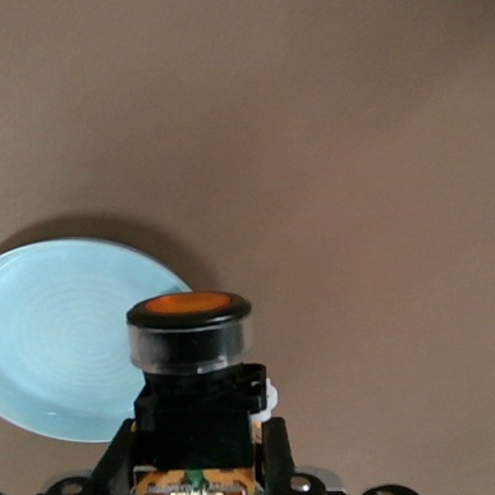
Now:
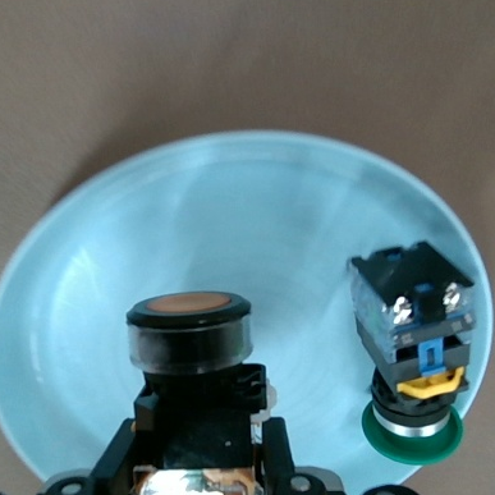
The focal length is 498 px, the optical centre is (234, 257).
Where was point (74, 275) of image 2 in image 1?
[1, 283]
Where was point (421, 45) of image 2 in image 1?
[188, 219]
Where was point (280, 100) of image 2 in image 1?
[118, 227]
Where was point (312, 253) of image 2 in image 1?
[127, 299]
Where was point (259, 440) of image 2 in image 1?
on the gripper
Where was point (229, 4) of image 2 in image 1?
[99, 184]
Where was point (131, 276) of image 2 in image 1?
[31, 290]
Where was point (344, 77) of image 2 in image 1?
[150, 225]
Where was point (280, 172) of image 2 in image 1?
[113, 260]
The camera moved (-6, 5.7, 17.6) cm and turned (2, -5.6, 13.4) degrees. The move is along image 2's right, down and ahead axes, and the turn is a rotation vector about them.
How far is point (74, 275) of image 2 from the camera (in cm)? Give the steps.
Same point in image 1: (1, 283)
Lens distortion: small
Without the rotation = (1, 283) rotated by (-2, 5.6, -13.4) degrees = (70, 345)
Shift in y = 345 − 275 = 70 px
Pixels from centre = 345 − 257 = 88 px
Depth = (focal length × move down − pixels from centre × move ahead) / shift = (498 × 5.7 − 88 × 17.6) / 70 = (2838.6 − 1548.8) / 70 = 1289.8 / 70 = 18.4 cm
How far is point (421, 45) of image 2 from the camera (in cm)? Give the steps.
Same point in image 1: (188, 219)
Lens distortion: small
Without the rotation = (188, 219) rotated by (-2, 5.6, -13.4) degrees = (231, 242)
Shift in y = 242 − 45 = 197 px
Pixels from centre = 242 − 257 = -15 px
Depth = (focal length × move down − pixels from centre × move ahead) / shift = (498 × 5.7 − (-15) × 17.6) / 197 = (2838.6 − (-264)) / 197 = 3102.6 / 197 = 15.7 cm
